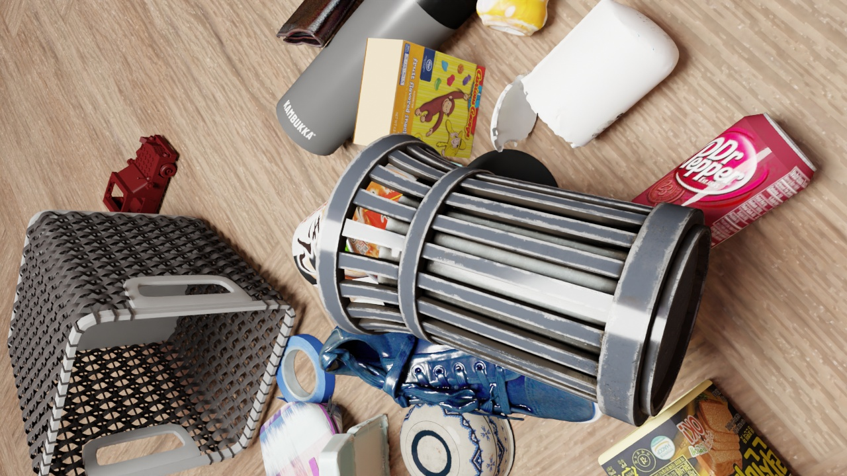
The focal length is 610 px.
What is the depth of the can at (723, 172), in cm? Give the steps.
Edge pixels: (640, 204), (765, 114)
Actual span parallel to the image plane ≈ 11.1 cm
Apparent span = √((765 - 640)² + (204 - 114)²) = 154 px
Depth = focal length × actual span / apparent span = 610 × 11.1 / 154 = 44.0 cm
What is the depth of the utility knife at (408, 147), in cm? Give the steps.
Edge pixels: (361, 151), (463, 163)
Actual span parallel to the image plane ≈ 10.7 cm
Apparent span = √((463 - 361)² + (163 - 151)²) = 103 px
Depth = focal length × actual span / apparent span = 610 × 10.7 / 103 = 63.4 cm
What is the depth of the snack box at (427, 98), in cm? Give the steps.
Edge pixels: (359, 90), (479, 108)
Actual span parallel to the image plane ≈ 11.0 cm
Apparent span = √((479 - 359)² + (108 - 90)²) = 121 px
Depth = focal length × actual span / apparent span = 610 × 11.0 / 121 = 55.5 cm
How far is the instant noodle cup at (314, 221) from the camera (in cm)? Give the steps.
Edge pixels: (291, 250), (391, 251)
Actual span parallel to the image plane ≈ 10.2 cm
Apparent span = √((391 - 291)² + (251 - 250)²) = 100 px
Depth = focal length × actual span / apparent span = 610 × 10.2 / 100 = 62.2 cm
